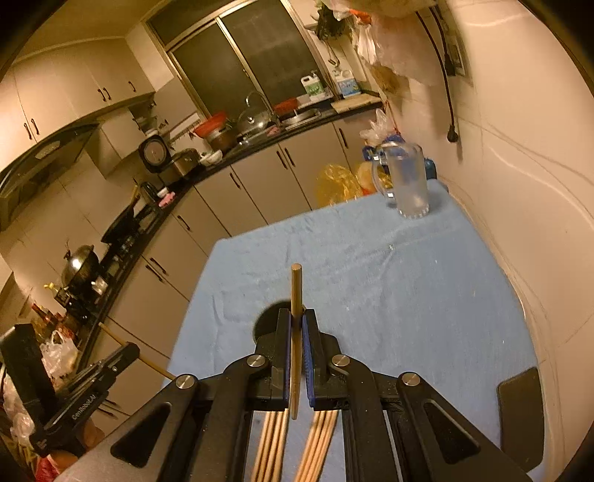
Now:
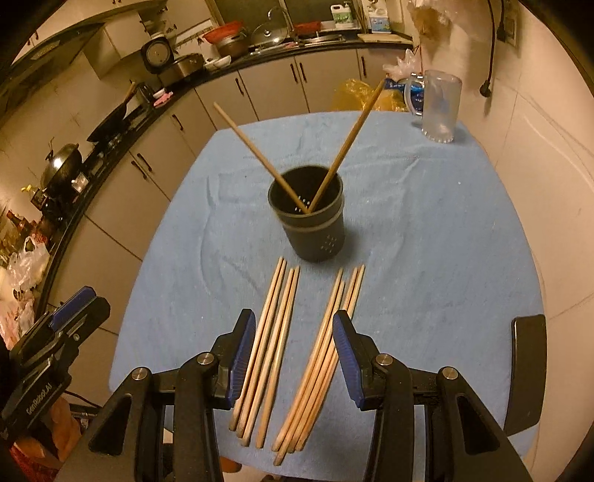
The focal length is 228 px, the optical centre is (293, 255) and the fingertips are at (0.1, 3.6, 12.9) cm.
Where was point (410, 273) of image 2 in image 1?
[388, 368]
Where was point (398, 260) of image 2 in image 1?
[377, 360]
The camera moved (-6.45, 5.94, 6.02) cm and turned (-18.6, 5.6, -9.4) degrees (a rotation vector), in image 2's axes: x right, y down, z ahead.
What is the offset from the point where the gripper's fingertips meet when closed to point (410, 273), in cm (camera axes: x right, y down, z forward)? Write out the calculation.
In image 1: (388, 368)
Lens distortion: large, but it mostly cancels out here
With the camera's turn undone = (388, 368) rotated by (18.6, -5.6, 9.4) degrees = (343, 294)
Disparity in x = 343 - 410 = -67 px
Pixels from centre = 343 - 293 = 50 px
Depth = (focal length * move right - pixels from centre * move ahead) / disparity = (228 * (-6.45) - 50 * 6.02) / (-67) = (-1470.6 - 301) / (-67) = -1771.6 / (-67) = 26.4 cm
Right of the camera: about 15.1 cm
Down from the camera: about 2.2 cm
Offset = (right, down, depth) - fingertips = (15.1, 2.2, 26.4) - (0.1, 3.6, 12.9) = (15.0, -1.4, 13.5) cm
Is that point where the fingertips would close? no
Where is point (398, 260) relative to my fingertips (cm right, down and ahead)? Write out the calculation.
In image 1: (377, 360)
Lens distortion: large, but it mostly cancels out here
With the camera's turn undone = (377, 360) rotated by (18.6, -5.6, 9.4) degrees = (336, 287)
Disparity in x = 336 - 398 = -62 px
Pixels from centre = 336 - 293 = 43 px
Depth = (focal length * move right - pixels from centre * move ahead) / disparity = (228 * (-6.45) - 43 * 6.02) / (-62) = (-1470.6 - 258.86) / (-62) = -1729.46 / (-62) = 27.9 cm
Right of the camera: about 14.0 cm
Down from the camera: about 0.7 cm
Offset = (right, down, depth) - fingertips = (14.0, 0.7, 27.9) - (0.1, 3.6, 12.9) = (13.9, -2.9, 15.0) cm
Is that point where the fingertips would close? no
